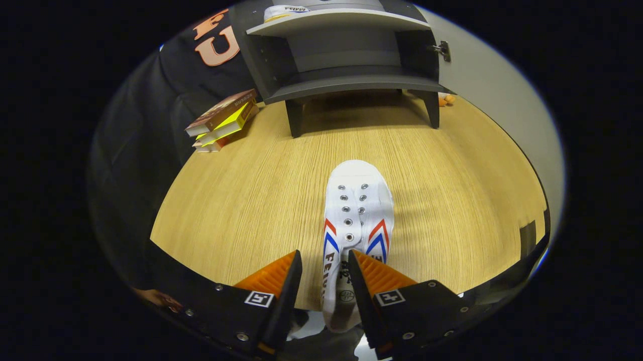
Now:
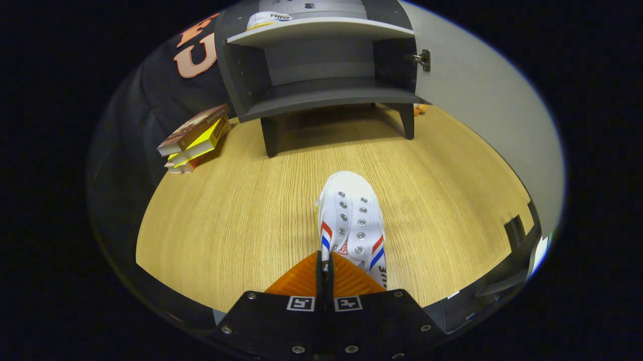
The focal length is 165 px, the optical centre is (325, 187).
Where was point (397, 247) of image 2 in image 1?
[408, 235]
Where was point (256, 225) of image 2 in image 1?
[273, 200]
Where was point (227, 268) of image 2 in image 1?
[239, 241]
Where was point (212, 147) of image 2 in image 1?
[239, 128]
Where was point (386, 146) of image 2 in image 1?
[410, 132]
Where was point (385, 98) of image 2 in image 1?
[408, 85]
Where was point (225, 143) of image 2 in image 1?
[253, 124]
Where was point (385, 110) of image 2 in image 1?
[411, 99]
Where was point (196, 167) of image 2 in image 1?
[223, 146]
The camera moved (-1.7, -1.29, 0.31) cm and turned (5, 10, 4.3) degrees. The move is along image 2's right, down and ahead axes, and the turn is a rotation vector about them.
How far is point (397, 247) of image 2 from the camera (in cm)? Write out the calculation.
Match in image 1: (408, 235)
Lens distortion: too large to triangulate
Depth by eye ≈ 19.3 cm
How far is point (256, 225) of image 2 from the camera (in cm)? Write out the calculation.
Match in image 1: (273, 200)
Lens distortion: too large to triangulate
Depth by eye ≈ 23.2 cm
